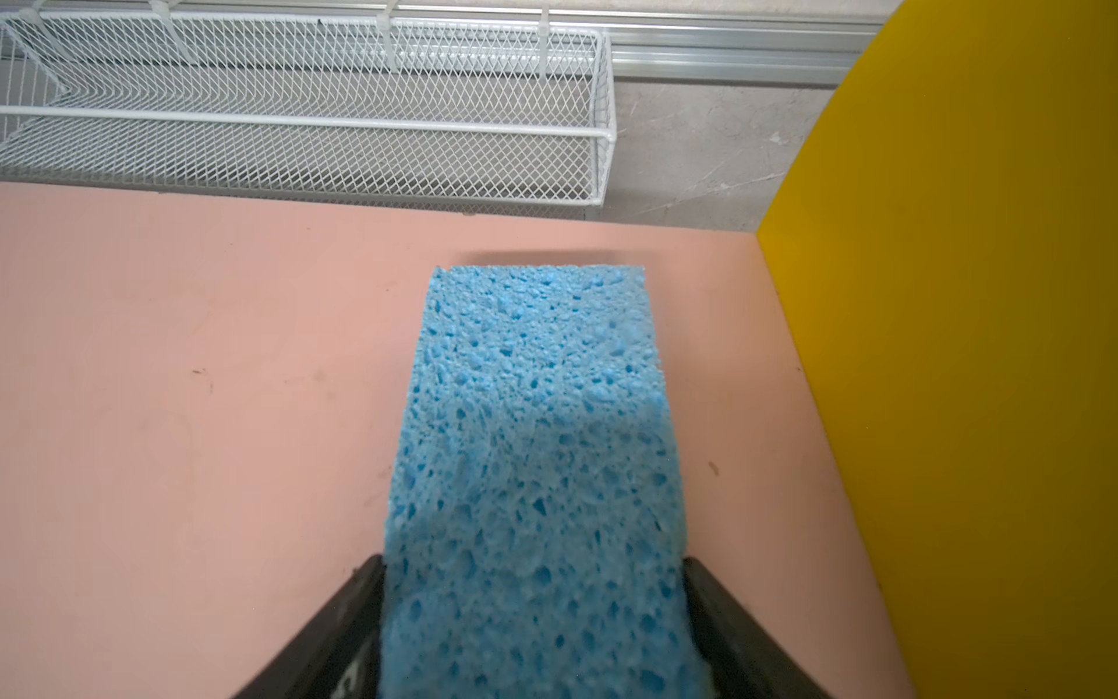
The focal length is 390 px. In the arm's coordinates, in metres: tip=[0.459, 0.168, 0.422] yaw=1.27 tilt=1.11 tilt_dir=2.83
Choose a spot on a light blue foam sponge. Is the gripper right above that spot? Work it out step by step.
Light blue foam sponge: at (556, 328)
Where the gripper would land: (530, 577)
Offset right in the image: about 0.008 m
Offset up in the image: about 0.059 m
Image right, in the arm's axes = (cos(yaw), sin(yaw)) = (cos(1.27), sin(1.27)) = (0.296, 0.955)
Image up, in the arm's axes = (-sin(yaw), cos(yaw)) = (-0.955, 0.296)
Move = offset right * image right + offset up * image up = 0.008 * (0.296, 0.955) + 0.059 * (-0.955, 0.296) = (-0.054, 0.025) m
New position = tip + move = (0.459, 0.168) + (-0.054, 0.025) = (0.405, 0.193) m
Length of the move = sqrt((-0.054)^2 + 0.025^2) = 0.060 m
Lined up (within 0.02 m)? 0.060 >= 0.02, so no
